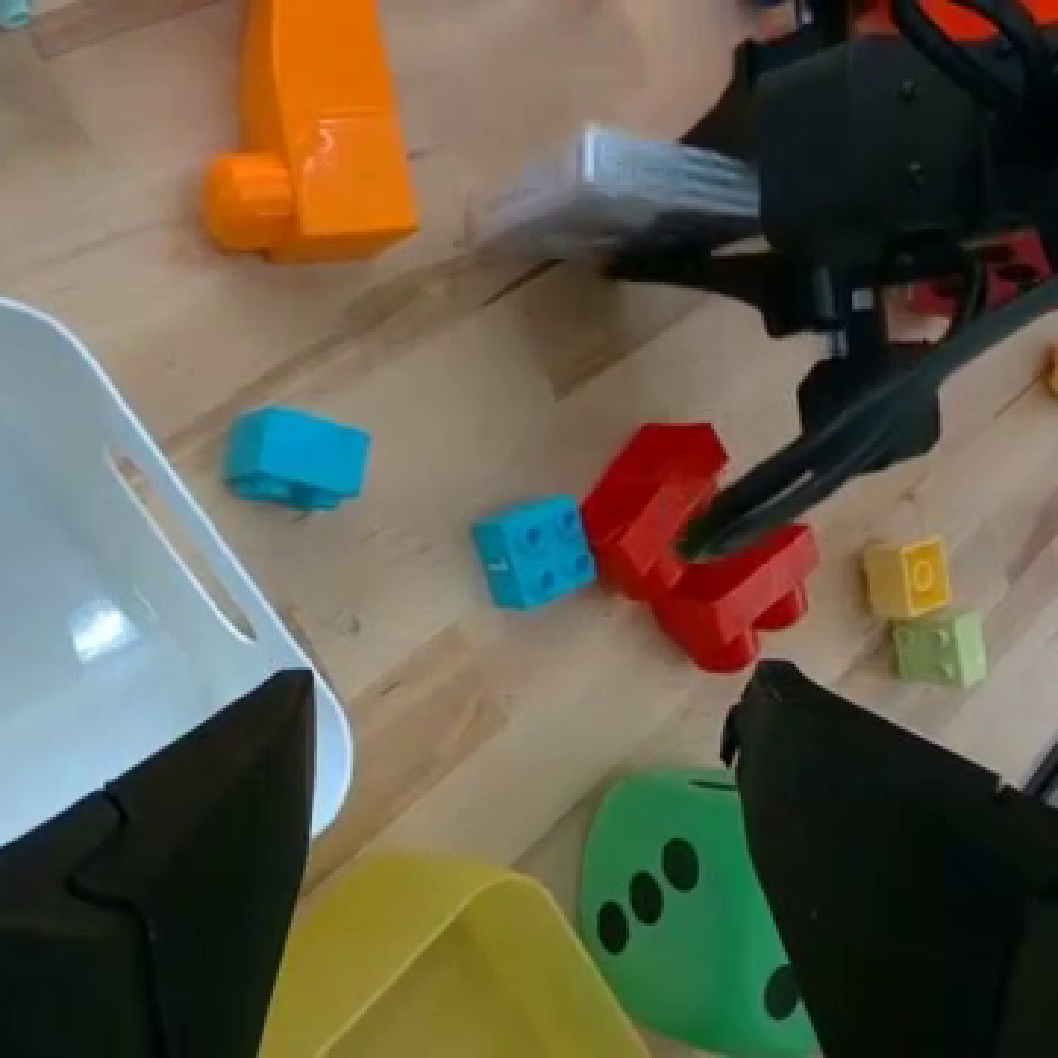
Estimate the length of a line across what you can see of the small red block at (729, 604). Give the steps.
True span ~ 6.8 cm
Endpoints: (682, 647), (811, 532)
Span in pixels = sqrt((811 - 682)**2 + (647 - 532)**2) = 173 px
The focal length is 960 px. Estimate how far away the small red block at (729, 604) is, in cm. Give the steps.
Depth = focal length * true span / span in pixels = 960 * 6.8 / 173 = 37.7 cm
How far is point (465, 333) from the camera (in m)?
0.33
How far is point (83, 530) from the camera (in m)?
0.27
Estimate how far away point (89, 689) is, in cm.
26.7
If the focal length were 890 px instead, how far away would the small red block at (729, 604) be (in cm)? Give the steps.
Depth = focal length * true span / span in pixels = 890 * 6.8 / 173 = 35.0 cm
